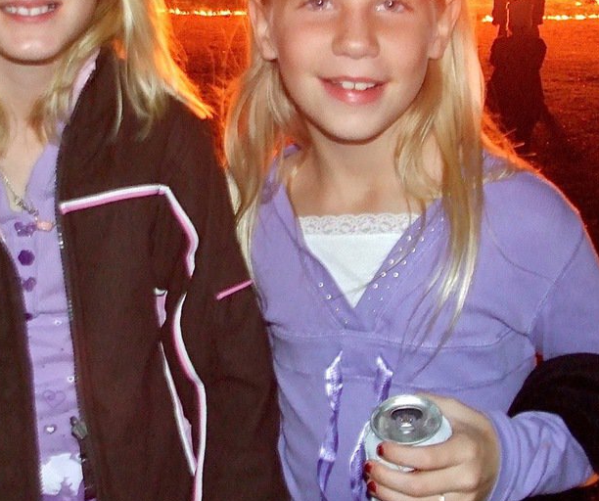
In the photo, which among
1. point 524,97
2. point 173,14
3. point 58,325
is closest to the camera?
point 58,325

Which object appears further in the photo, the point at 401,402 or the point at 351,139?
the point at 351,139

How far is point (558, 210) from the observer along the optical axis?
210cm

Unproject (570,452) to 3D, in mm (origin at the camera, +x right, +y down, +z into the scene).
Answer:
(491, 366, 1943)

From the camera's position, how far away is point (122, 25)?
231 centimetres

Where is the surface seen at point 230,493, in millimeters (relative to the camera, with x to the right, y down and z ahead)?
(-139, 485, 2118)

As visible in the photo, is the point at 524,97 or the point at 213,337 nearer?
the point at 213,337

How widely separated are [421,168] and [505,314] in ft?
1.22

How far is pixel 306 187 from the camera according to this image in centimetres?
238

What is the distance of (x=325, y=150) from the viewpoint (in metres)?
2.35

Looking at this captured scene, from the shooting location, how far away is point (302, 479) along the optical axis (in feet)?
7.29

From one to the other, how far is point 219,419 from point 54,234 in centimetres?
51

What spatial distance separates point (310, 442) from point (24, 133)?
2.96 ft

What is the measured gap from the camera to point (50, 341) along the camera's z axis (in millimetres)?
2128

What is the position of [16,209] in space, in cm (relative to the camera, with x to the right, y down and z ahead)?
(-59, -8, 215)

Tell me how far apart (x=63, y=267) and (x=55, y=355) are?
0.65 ft

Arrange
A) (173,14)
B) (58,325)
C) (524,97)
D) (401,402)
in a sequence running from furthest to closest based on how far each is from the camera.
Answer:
(173,14) → (524,97) → (58,325) → (401,402)

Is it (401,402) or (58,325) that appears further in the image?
(58,325)

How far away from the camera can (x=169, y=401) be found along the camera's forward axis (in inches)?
86.1

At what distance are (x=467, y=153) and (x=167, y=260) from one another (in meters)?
0.67

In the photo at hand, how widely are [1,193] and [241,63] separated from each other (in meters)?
11.4

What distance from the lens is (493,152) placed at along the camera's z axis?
7.33ft

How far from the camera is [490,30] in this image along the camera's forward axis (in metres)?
18.0
